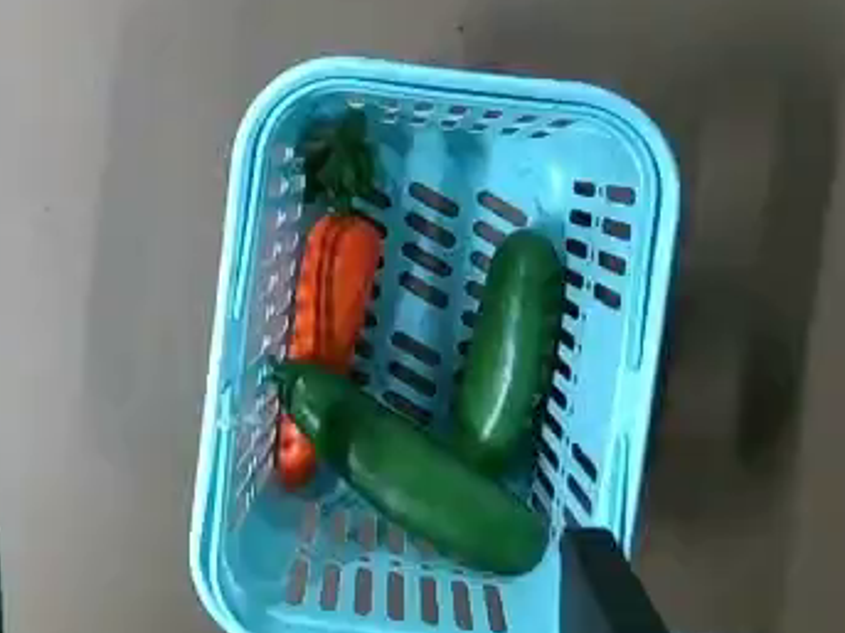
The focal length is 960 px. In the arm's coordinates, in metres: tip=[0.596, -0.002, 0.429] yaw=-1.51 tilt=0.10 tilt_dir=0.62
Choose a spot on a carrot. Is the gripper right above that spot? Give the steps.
Carrot: at (331, 294)
Spot straight below the gripper: (362, 277)
Error right in the image ≈ -0.018 m
Error up in the image ≈ -0.010 m
Image right, in the arm's axes = (cos(yaw), sin(yaw)) = (cos(-1.51), sin(-1.51)) = (0.061, -0.998)
Image up, in the arm's axes = (-sin(yaw), cos(yaw)) = (0.998, 0.061)
Move = error right × image right + error up × image up = -0.018 × (0.061, -0.998) + (-0.010) × (0.998, 0.061) = (-0.011, 0.017) m
Goal = tip + move = (0.596, -0.002) + (-0.011, 0.017) = (0.585, 0.015) m
Distance to move = √((-0.011)² + 0.017²) = 0.02025 m
Lined up (within 0.02 m)? 0.02025 ≥ 0.02, so no
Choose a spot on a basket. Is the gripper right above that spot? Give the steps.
Basket: at (447, 87)
Spot straight below the gripper: (362, 277)
Error right in the image ≈ 0.042 m
Error up in the image ≈ 0.097 m
Image right, in the arm's axes = (cos(yaw), sin(yaw)) = (cos(-1.51), sin(-1.51)) = (0.061, -0.998)
Image up, in the arm's axes = (-sin(yaw), cos(yaw)) = (0.998, 0.061)
Move = error right × image right + error up × image up = 0.042 × (0.061, -0.998) + 0.097 × (0.998, 0.061) = (0.099, -0.036) m
Goal = tip + move = (0.596, -0.002) + (0.099, -0.036) = (0.695, -0.038) m
Distance to move = √(0.099² + (-0.036)²) = 0.105 m
Lined up (within 0.02 m)? 0.105 ≥ 0.02, so no
